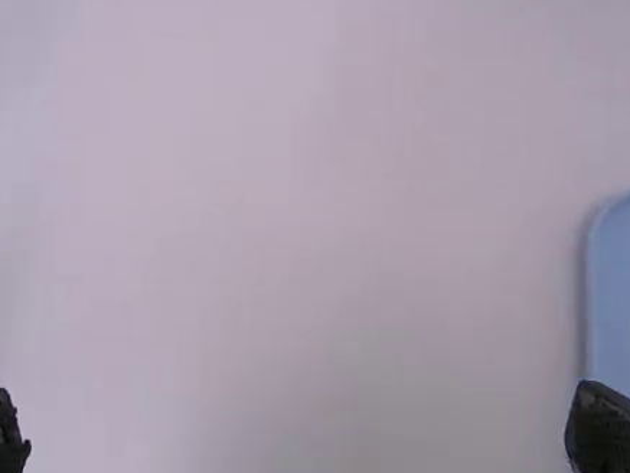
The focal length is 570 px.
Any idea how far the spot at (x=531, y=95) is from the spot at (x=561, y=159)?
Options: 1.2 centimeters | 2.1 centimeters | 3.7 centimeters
3.7 centimeters

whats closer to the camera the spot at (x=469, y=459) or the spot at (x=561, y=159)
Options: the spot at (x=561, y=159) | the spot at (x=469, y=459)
the spot at (x=469, y=459)

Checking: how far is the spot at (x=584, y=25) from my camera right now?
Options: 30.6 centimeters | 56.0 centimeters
30.6 centimeters

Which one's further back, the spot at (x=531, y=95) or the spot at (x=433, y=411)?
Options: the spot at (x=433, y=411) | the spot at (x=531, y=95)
the spot at (x=531, y=95)

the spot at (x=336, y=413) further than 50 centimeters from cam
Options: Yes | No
No

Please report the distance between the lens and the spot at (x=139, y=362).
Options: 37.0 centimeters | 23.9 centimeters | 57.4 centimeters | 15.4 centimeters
23.9 centimeters

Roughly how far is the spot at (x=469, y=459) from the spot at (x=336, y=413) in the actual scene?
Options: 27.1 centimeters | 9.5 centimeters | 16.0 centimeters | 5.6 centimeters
5.6 centimeters

